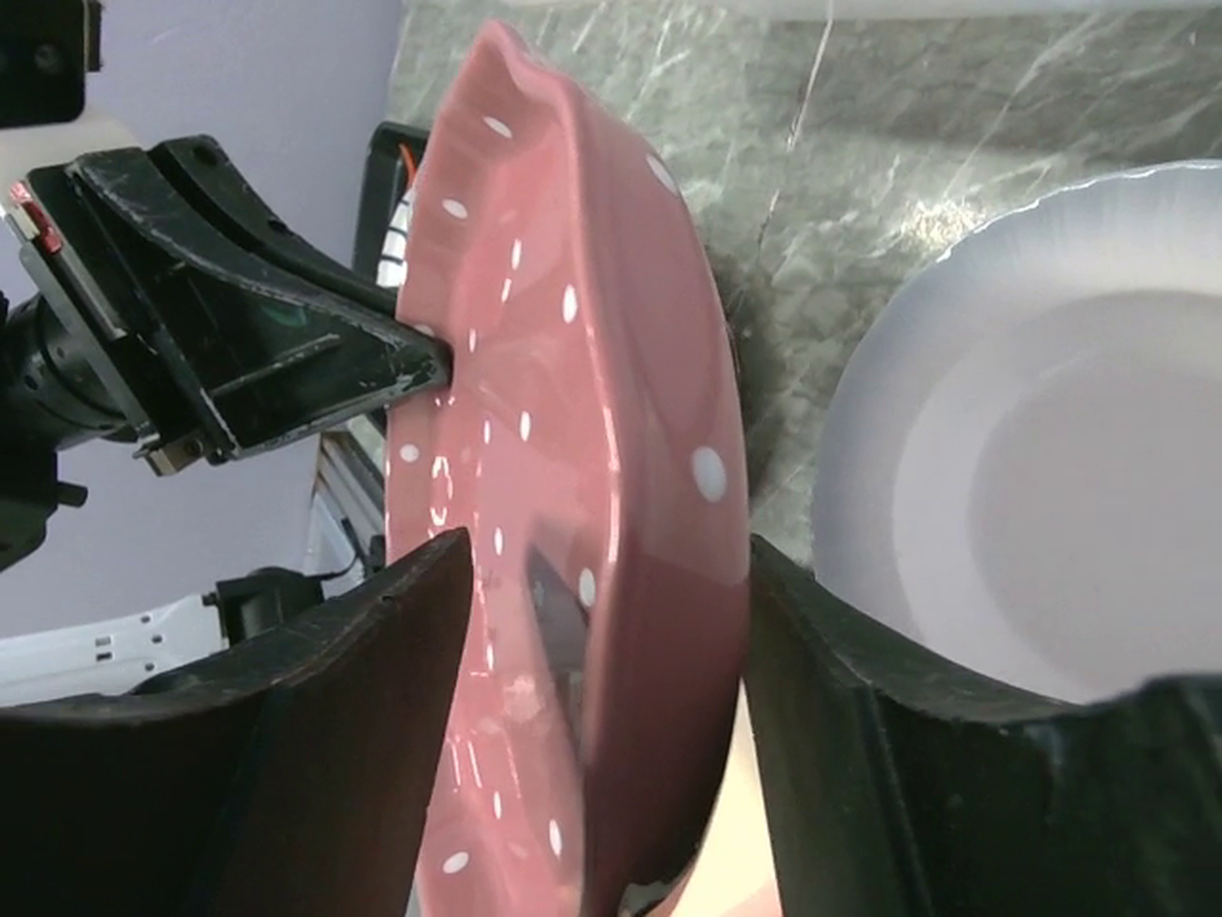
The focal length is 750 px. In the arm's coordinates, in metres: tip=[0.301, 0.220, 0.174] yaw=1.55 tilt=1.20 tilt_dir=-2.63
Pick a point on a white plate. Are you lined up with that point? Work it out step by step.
White plate: at (1020, 482)
Spot straight below the gripper: (598, 548)
Error right in the picture ~ 0.008 m
Error up in the picture ~ 0.014 m
Picture right, in the arm's axes = (cos(yaw), sin(yaw)) = (cos(1.55), sin(1.55)) = (0.021, 1.000)
Picture up, in the arm's axes = (-sin(yaw), cos(yaw)) = (-1.000, 0.021)
Move = error right * picture right + error up * picture up = 0.008 * (0.021, 1.000) + 0.014 * (-1.000, 0.021) = (-0.014, 0.008) m
Goal = tip + move = (0.301, 0.220) + (-0.014, 0.008) = (0.287, 0.228) m
Length of the move = sqrt((-0.014)**2 + 0.008**2) = 0.016 m
Lined up (within 0.02 m)? 0.016 < 0.02, so yes
